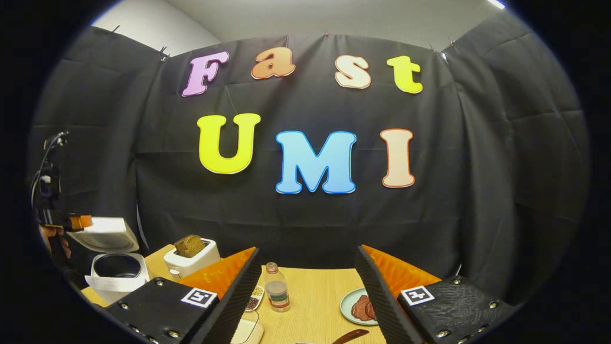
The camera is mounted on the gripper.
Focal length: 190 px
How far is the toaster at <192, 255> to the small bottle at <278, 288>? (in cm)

29.5 centimeters

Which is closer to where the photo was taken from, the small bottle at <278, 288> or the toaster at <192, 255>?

The small bottle

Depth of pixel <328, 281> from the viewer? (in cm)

57.6 centimeters

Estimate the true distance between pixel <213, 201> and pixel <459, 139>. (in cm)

126.9 centimeters

